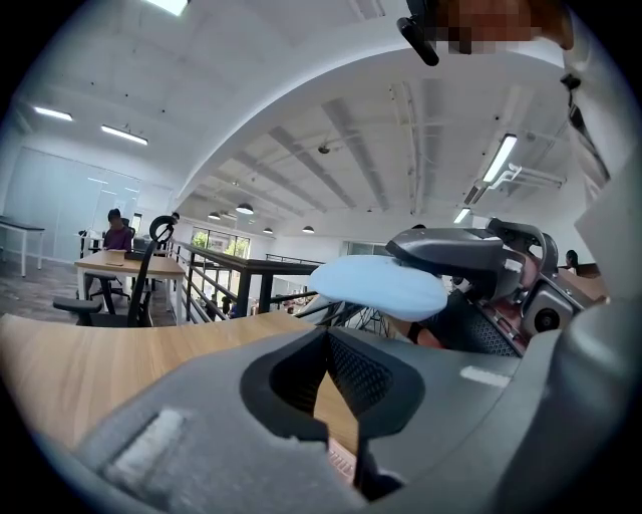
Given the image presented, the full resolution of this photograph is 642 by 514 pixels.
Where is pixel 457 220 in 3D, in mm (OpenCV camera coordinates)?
(4276, -1012, 3859)

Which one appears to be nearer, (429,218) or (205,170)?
(205,170)

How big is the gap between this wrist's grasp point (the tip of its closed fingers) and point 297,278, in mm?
6206

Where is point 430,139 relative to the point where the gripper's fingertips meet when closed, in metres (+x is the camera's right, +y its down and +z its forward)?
(1.992, -2.175, 1.977)

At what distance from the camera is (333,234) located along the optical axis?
608.5 cm

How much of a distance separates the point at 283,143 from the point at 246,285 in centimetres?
365.4

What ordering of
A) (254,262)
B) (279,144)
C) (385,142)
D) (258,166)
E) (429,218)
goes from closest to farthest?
(254,262)
(385,142)
(279,144)
(258,166)
(429,218)

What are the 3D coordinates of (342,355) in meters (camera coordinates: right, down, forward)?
(0.011, 0.062, 0.080)

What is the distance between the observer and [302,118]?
2.406 meters

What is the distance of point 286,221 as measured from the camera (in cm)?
681.5

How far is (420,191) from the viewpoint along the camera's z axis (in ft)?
12.220

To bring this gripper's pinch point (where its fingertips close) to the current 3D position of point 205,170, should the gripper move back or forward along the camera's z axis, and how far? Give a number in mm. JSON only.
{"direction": "forward", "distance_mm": 1720}

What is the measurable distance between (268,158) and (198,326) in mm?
4644

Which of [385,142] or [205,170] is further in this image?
[385,142]

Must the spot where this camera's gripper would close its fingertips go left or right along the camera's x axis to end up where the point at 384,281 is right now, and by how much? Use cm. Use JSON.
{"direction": "right", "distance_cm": 2.3}

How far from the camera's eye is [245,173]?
169.19 inches

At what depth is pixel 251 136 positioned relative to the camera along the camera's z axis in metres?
1.187

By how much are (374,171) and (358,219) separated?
2363 mm

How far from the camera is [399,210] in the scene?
17.925 feet

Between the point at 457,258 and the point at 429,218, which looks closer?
the point at 457,258

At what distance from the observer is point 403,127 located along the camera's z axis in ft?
6.672

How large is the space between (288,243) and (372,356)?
6716mm

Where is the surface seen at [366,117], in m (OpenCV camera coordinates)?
(0.753, -2.381, 2.111)

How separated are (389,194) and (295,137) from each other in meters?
3.433

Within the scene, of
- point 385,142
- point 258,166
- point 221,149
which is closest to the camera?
point 221,149

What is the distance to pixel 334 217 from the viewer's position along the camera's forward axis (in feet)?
20.312

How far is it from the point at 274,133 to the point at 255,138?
7.251 ft
